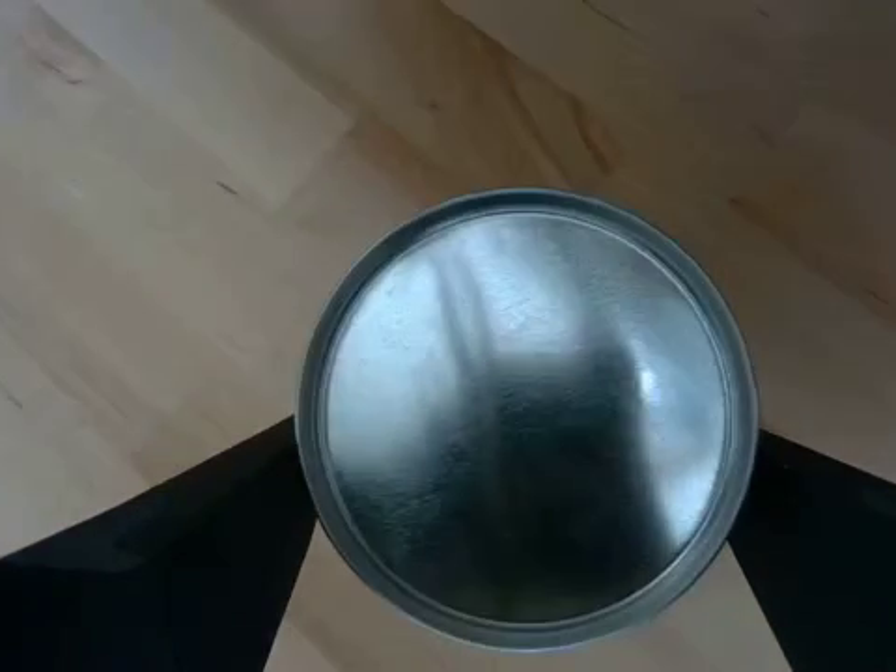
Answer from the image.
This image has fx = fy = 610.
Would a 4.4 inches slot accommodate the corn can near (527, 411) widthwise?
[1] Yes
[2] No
1
